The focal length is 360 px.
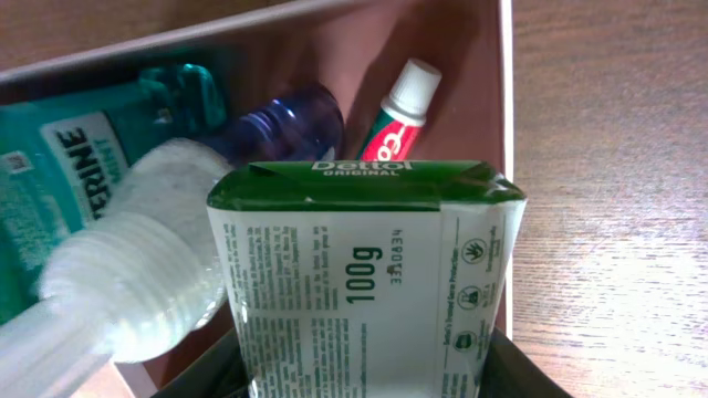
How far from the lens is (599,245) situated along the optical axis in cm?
17.7

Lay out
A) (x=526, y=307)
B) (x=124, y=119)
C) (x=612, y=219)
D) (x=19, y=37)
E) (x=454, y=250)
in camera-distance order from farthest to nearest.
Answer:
(x=19, y=37) > (x=526, y=307) > (x=612, y=219) > (x=124, y=119) > (x=454, y=250)

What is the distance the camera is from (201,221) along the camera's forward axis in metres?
0.103

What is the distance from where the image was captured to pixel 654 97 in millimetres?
144

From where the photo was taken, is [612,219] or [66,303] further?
[612,219]

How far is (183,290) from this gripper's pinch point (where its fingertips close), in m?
0.047

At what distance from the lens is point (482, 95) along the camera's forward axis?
0.526 feet

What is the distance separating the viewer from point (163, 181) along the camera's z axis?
0.335ft

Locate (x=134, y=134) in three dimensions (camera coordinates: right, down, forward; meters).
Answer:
(-0.091, -0.027, 0.149)

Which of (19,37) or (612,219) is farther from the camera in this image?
(19,37)

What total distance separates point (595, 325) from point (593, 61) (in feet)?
0.464

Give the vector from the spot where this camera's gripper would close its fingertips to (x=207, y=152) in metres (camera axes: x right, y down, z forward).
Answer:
(-0.042, -0.048, 0.010)

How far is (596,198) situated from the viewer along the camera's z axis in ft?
0.549

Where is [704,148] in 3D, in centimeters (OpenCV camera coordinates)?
(14.5, -2.0, 14.6)

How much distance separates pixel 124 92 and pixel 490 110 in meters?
0.161

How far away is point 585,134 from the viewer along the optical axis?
15.7cm

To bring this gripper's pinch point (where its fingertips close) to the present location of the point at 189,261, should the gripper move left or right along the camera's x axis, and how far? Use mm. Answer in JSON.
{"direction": "left", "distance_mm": 45}

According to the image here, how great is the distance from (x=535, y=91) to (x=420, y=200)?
128 millimetres

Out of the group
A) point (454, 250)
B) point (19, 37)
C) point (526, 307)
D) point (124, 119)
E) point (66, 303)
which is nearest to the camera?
point (454, 250)

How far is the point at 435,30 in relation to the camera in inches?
6.10

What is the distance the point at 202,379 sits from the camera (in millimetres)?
63

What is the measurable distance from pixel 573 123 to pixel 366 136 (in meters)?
0.091

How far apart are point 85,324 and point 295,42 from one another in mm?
145

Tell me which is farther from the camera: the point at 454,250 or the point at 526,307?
the point at 526,307

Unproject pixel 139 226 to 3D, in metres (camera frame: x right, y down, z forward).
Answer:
(-0.058, 0.008, 0.097)

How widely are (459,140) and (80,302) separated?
0.511 feet

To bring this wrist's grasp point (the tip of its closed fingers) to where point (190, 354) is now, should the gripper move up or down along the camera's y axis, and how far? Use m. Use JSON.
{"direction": "down", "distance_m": 0.067}
